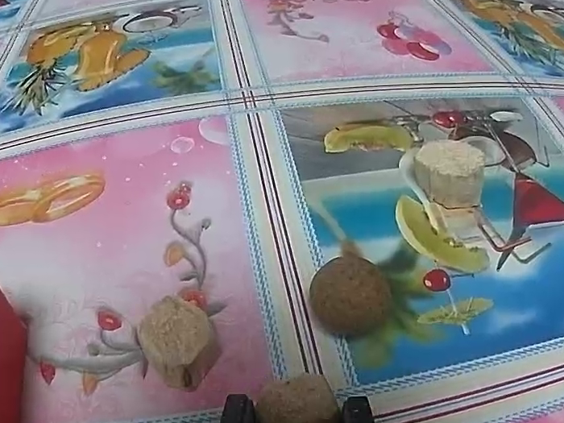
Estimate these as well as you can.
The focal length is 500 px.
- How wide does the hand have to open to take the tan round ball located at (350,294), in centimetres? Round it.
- 2 cm
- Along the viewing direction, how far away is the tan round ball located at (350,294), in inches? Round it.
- 5 in
